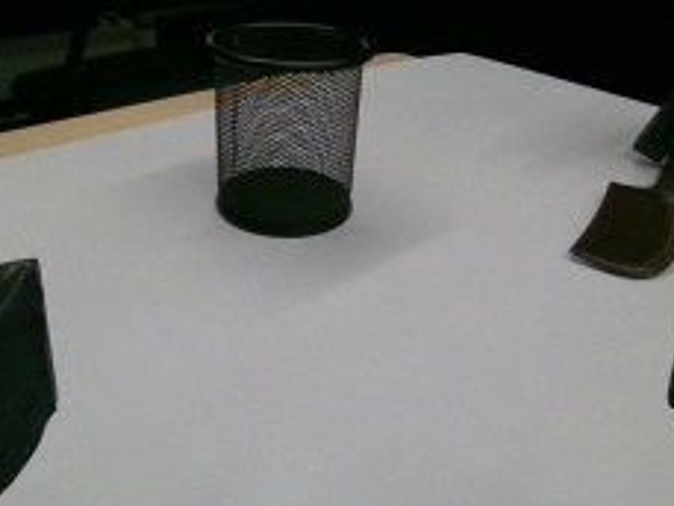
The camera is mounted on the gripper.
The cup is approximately 2.9 inches in width.
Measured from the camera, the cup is 12.1 inches away.
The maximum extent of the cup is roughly 5.0 inches.
